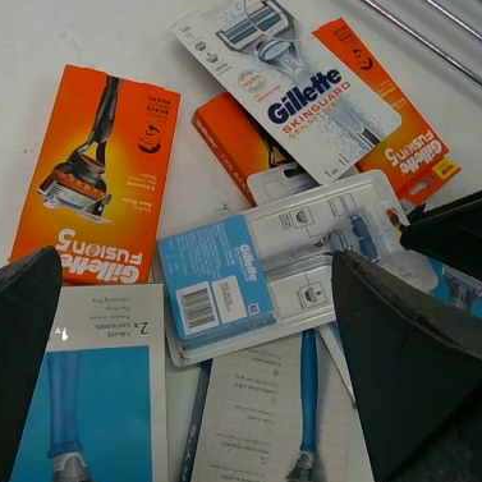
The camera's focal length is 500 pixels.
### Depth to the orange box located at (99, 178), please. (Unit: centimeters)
39.2 cm.

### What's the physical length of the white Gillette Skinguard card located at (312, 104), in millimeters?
195 mm.

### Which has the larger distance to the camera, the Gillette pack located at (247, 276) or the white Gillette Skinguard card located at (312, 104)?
The white Gillette Skinguard card.

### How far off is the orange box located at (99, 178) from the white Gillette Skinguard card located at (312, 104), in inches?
7.5 in.

